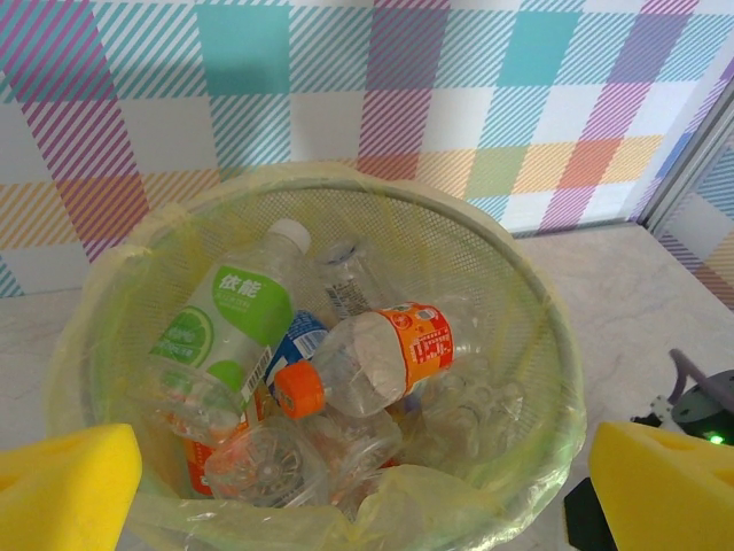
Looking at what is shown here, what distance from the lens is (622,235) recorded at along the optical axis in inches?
31.57

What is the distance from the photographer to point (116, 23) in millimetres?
407

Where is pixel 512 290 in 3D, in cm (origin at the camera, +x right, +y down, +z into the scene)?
(9.6, 0.9, 28.6)

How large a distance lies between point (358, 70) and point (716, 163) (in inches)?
25.69

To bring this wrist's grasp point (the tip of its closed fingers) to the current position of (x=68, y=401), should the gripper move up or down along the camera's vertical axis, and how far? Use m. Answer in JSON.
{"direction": "down", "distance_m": 0.019}

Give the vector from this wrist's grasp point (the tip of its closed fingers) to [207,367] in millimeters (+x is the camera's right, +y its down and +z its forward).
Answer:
(-85, 15, 155)

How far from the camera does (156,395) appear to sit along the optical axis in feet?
0.80

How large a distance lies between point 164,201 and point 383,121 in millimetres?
286

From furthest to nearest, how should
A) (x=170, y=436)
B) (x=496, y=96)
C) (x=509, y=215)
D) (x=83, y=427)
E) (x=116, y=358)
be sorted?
(x=509, y=215) > (x=496, y=96) > (x=170, y=436) > (x=116, y=358) > (x=83, y=427)

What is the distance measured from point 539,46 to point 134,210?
0.53m

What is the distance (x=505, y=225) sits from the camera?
0.77m

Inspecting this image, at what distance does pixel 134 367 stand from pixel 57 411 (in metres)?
0.06

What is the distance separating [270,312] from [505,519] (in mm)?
170

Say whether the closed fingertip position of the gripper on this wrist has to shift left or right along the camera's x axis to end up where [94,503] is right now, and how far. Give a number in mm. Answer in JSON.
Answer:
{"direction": "left", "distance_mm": 48}

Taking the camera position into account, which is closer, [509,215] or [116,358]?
[116,358]

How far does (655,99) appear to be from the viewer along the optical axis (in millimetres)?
665

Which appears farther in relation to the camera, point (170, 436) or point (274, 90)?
point (274, 90)

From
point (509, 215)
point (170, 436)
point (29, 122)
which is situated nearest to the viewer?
point (170, 436)

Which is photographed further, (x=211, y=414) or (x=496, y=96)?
(x=496, y=96)

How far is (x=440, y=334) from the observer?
0.29 meters

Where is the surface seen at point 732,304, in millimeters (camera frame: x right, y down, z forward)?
(633, 47, 759)

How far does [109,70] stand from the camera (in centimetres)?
43.2

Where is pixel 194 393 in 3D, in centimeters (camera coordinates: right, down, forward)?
(-9.0, 6.3, 24.4)

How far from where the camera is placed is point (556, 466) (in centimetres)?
19.9

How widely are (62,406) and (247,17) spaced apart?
0.39 metres

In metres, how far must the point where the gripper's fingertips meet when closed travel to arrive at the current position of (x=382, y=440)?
0.21

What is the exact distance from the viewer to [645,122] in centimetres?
69.4
